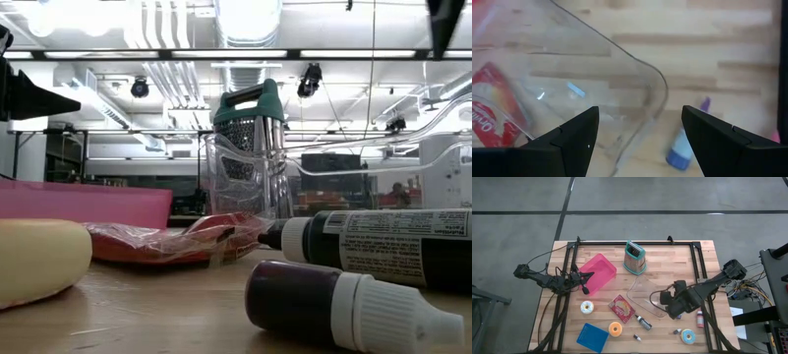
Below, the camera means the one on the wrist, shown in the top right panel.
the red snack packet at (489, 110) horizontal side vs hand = Left.
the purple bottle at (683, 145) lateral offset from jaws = 8 centimeters right.
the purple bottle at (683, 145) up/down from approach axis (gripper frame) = 13 centimeters down.
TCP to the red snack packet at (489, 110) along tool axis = 17 centimeters.
